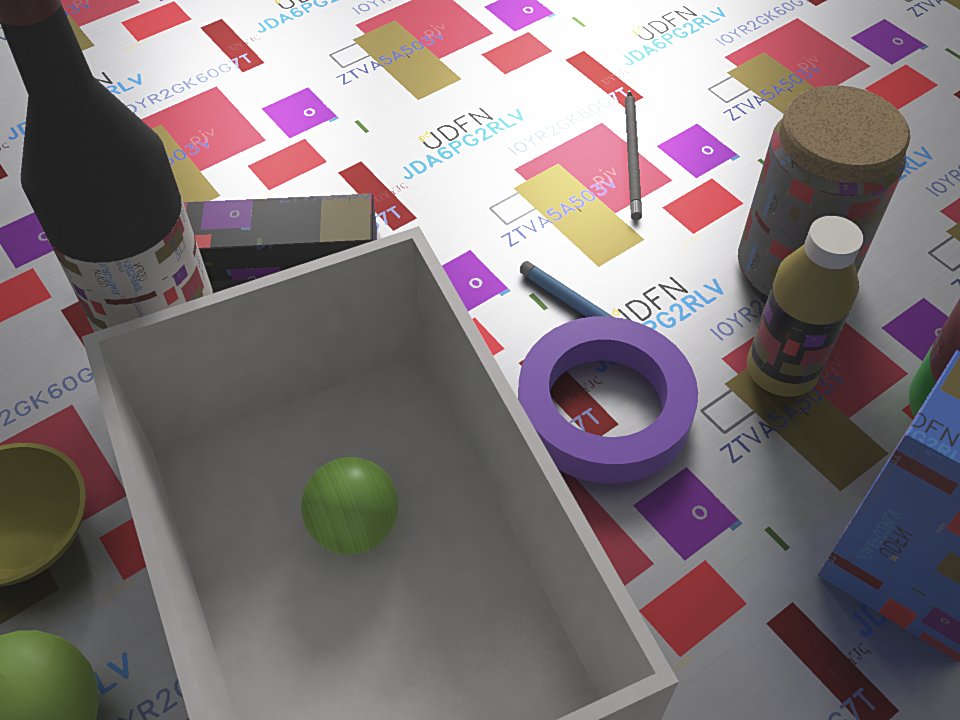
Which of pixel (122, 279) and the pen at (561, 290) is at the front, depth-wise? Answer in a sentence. That would be pixel (122, 279).
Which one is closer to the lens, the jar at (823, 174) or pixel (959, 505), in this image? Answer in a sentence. Pixel (959, 505) is in front.
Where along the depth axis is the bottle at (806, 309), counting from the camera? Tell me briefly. Estimated at 61.3 centimetres.
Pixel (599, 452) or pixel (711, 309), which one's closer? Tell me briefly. Pixel (599, 452), it seems.
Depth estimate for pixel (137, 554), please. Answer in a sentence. I'd say 61.8 centimetres.
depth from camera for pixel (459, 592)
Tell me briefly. Roughly 60.0 centimetres from the viewpoint.
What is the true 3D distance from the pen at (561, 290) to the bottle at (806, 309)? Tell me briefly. 17.8 centimetres
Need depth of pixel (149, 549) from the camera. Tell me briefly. Roughly 48.9 centimetres from the viewpoint.
